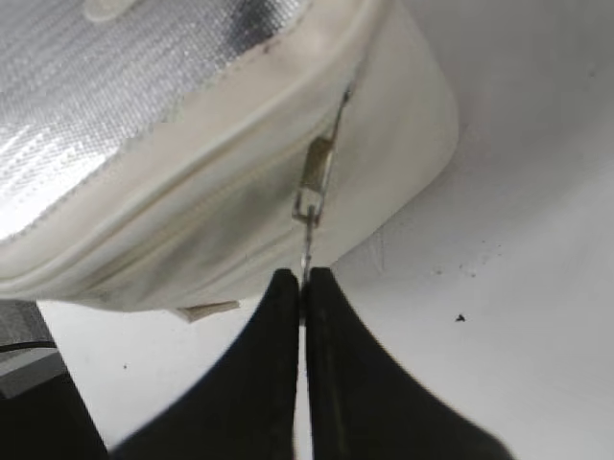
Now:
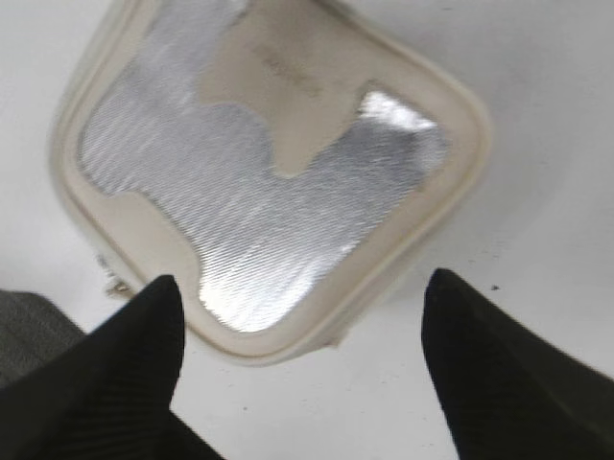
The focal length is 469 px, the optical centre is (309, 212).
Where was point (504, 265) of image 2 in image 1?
[472, 303]
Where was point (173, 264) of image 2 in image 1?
out of view
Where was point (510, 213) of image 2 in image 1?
[503, 232]
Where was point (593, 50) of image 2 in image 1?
out of view
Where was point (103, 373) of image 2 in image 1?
on the gripper
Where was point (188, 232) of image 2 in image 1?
out of view
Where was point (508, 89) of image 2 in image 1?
[553, 55]
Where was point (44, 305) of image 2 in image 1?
out of view
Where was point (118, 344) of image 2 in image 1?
on the gripper
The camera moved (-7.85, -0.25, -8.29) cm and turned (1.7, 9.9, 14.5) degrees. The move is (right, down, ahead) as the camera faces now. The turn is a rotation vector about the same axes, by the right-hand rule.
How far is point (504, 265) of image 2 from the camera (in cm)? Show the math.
Match in image 1: (472, 303)
Lens distortion: small
Corrected for the turn = (472, 303) rotated by (-1.7, -9.9, -14.5) degrees = (405, 281)
Disparity in x = 405 - 504 = -99 px
Pixels from centre = 405 - 309 = 96 px
Depth = (focal length * move right - pixels from centre * move ahead) / disparity = (469 * (-7.85) - 96 * (-8.29)) / (-99) = (-3681.65 - (-795.84)) / (-99) = -2885.81 / (-99) = 29.1 cm
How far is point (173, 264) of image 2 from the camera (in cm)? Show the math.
Match in image 1: out of view, so can't triangulate
Depth by eye: about 20.5 cm
